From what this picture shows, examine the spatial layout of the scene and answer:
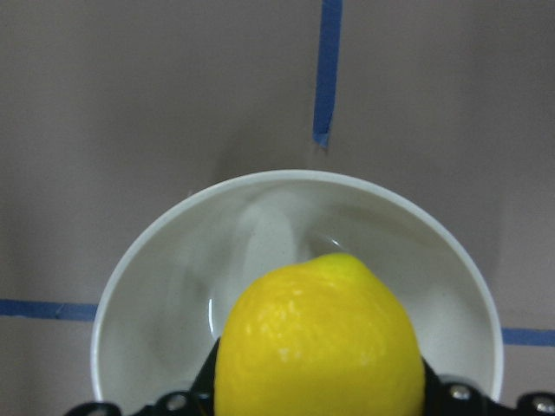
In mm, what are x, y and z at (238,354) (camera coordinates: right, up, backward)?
(-14, -46, -123)

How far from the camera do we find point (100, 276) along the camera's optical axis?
21.6 centimetres

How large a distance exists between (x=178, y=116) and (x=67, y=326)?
0.13m

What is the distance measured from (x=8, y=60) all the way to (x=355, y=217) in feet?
0.63

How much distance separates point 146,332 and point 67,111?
0.12 m

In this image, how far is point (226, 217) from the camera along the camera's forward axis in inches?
7.78

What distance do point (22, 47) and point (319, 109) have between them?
0.15m

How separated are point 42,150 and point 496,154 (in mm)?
231

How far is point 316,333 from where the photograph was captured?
0.395 ft

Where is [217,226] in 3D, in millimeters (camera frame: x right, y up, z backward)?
(-32, -11, -198)

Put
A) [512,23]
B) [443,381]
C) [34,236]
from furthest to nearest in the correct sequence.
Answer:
1. [34,236]
2. [512,23]
3. [443,381]

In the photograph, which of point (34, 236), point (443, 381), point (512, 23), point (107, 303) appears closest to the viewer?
point (443, 381)

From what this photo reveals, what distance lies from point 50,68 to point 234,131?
9.7 cm

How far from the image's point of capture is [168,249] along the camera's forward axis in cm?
17.2

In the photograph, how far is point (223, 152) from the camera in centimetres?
20.4

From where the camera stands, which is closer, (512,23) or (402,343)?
(402,343)

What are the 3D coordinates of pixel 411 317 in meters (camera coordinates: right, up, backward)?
(0.068, -0.059, -0.211)

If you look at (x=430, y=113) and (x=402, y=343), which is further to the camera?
(x=430, y=113)

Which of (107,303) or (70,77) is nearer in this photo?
(107,303)

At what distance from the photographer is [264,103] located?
20.0 centimetres

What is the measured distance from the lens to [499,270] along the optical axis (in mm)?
211

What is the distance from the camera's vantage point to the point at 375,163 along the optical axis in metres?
0.20

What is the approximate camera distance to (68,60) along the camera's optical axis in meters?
0.20
